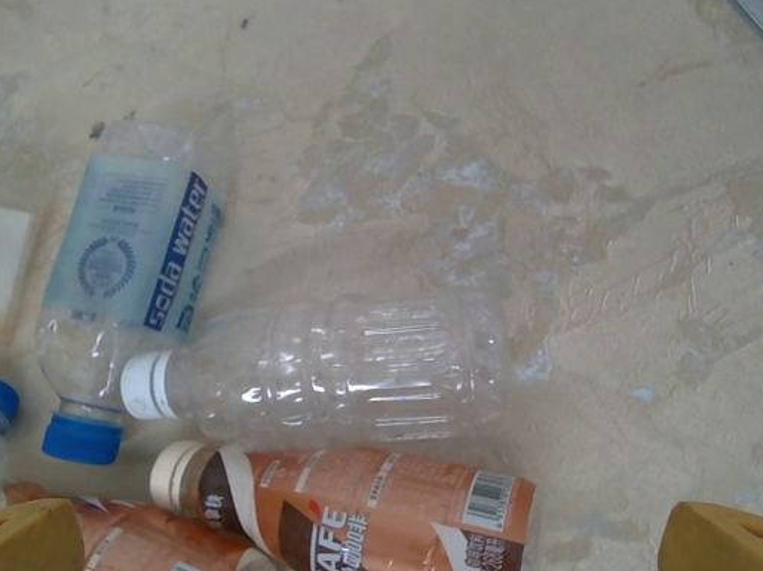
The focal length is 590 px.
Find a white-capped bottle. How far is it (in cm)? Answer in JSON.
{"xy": [351, 370], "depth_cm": 21.9}
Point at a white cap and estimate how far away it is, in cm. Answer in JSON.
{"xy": [143, 374], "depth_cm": 25.2}
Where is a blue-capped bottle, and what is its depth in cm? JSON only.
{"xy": [123, 288], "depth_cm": 25.6}
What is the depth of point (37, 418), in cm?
30.9
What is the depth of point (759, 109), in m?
0.271
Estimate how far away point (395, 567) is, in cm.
19.9
